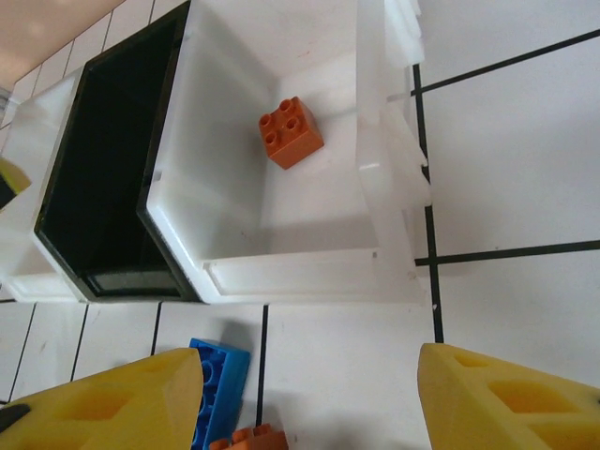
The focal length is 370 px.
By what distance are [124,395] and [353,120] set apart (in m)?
0.196

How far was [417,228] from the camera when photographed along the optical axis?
0.187 metres

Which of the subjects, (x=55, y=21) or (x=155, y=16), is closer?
(x=155, y=16)

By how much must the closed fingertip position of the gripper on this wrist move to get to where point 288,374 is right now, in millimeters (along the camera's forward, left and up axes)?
(110, 8, -46)

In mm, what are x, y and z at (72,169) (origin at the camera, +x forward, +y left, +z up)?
(260, 161, 42)

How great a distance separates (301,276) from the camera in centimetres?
17.1

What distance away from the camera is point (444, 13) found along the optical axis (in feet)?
0.714

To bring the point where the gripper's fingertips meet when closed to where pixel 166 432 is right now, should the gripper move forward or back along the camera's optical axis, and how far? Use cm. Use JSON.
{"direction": "back", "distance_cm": 2.2}

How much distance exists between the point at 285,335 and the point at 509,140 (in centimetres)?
15.4

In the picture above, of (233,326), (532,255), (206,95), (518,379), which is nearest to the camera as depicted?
(518,379)

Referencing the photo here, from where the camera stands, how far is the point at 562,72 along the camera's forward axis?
0.568 feet

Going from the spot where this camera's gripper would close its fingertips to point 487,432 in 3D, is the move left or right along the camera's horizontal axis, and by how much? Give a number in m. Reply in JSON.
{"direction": "right", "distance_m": 0.029}

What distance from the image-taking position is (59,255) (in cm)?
24.9

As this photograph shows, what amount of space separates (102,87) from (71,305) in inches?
7.83

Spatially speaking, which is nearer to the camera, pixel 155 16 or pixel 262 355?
pixel 262 355

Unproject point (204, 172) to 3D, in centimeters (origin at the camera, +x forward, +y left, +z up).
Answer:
(20.3, 5.2, 3.1)

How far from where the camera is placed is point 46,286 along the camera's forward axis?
29.6 centimetres

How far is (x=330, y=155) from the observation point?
228 millimetres

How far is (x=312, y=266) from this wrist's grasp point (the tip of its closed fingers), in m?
0.074

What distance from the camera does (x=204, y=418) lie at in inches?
7.96

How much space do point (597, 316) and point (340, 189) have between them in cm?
13.1

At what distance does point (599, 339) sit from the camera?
0.138m

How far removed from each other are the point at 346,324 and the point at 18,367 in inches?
13.98

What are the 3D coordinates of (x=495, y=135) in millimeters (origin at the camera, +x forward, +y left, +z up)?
(181, -96, 46)

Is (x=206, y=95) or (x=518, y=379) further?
(x=206, y=95)

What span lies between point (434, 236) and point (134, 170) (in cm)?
23.9

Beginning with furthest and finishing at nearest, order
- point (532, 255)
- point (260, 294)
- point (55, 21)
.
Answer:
point (55, 21) > point (260, 294) > point (532, 255)
